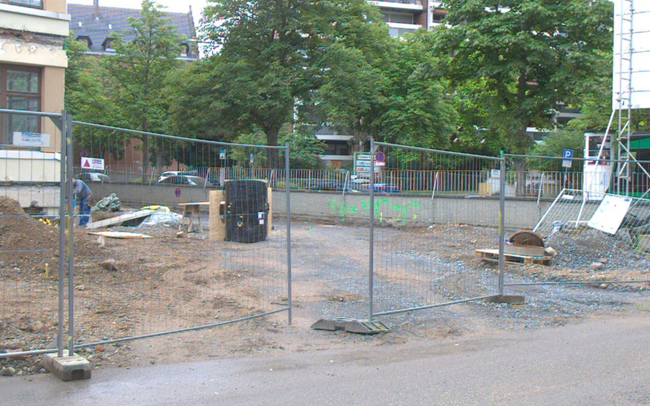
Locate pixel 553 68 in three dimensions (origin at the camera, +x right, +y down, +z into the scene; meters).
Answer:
(7.77, -4.36, 29.96)

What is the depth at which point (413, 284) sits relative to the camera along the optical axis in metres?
14.3

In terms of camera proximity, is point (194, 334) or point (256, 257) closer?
point (194, 334)

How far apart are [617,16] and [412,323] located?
1638 centimetres

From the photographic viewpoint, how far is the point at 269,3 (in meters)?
38.9

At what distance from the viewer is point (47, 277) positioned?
12.9 meters

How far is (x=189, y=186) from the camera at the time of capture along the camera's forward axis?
38214 mm

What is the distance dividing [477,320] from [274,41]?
3087 cm

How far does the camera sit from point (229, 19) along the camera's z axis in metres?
37.6

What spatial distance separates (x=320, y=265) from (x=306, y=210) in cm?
1608

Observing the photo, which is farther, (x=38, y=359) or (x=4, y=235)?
(x=4, y=235)

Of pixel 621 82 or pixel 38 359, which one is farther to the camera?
pixel 621 82

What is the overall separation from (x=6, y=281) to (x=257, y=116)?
93.6ft

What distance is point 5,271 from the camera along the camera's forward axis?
43.2 feet

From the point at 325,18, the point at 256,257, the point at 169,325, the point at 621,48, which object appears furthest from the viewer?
the point at 325,18

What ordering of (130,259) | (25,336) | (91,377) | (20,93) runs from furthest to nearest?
1. (20,93)
2. (130,259)
3. (25,336)
4. (91,377)

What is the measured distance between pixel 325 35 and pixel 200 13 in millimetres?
6246

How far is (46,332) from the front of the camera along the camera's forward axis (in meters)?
9.03

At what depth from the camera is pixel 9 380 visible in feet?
22.4

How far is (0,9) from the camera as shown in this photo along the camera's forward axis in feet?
86.7

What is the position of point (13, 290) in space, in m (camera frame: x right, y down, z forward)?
(-4.17, 1.11, 11.84)

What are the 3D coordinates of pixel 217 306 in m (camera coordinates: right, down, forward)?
(-1.33, 1.22, 11.00)

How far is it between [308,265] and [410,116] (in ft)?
124
